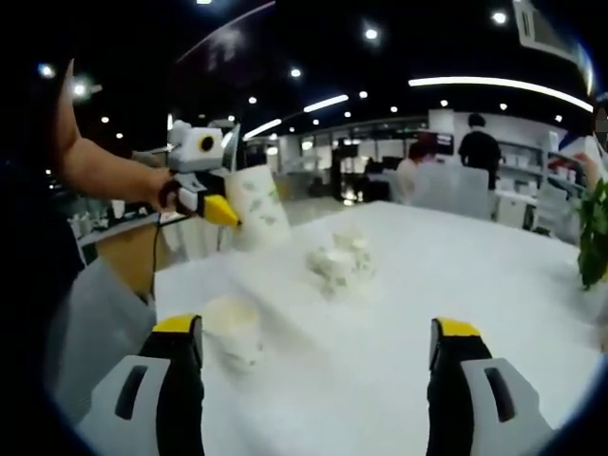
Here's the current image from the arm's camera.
Check: the single loose cup at pixel (x=234, y=331) nearer than 3 inches to camera? (yes/no)
=> No
What's the z-distance of pixel (x=465, y=265) from the camera? Round it.
=> ~16 inches
does pixel (x=396, y=356) sit further than 4.9 inches away from the lens
(yes/no)
=> Yes
Depth reading at pixel (x=459, y=234)? Round it.
=> ~24 inches
Along the viewing direction, how far away is pixel (x=354, y=180)? Round it.
=> ~190 inches
